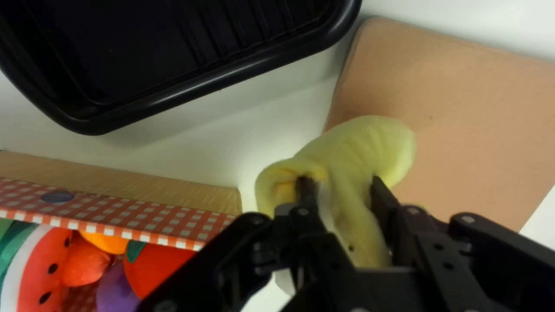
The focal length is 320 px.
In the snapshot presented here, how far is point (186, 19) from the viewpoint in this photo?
0.224 m

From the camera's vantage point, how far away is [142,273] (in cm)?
21.6

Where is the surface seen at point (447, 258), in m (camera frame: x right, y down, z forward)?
(0.049, 0.029, 0.093)

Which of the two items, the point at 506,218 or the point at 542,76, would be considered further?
the point at 506,218

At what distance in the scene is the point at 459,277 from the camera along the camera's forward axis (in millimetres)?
84

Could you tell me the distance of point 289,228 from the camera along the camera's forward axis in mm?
121

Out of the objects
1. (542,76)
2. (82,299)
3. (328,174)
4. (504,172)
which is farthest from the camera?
(82,299)

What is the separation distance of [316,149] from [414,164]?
0.334 ft

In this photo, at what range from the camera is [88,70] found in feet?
0.810

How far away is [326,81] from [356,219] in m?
0.123

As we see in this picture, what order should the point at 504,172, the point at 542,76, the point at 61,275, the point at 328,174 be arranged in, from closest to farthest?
the point at 328,174 → the point at 542,76 → the point at 504,172 → the point at 61,275

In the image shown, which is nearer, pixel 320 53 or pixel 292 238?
pixel 292 238

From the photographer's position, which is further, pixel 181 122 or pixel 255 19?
pixel 181 122

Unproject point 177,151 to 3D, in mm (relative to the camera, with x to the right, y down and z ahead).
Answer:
(-87, -5, 272)

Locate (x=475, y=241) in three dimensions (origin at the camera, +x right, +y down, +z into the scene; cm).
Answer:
(6.9, 3.0, 11.3)

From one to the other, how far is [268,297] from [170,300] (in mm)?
275

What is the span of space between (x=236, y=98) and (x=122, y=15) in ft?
0.322

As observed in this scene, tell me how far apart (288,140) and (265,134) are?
0.020m

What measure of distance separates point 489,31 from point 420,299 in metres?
0.200

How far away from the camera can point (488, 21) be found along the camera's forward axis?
207 millimetres

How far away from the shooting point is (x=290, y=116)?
0.817ft

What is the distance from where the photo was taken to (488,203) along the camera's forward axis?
24.6cm

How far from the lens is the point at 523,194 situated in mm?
239
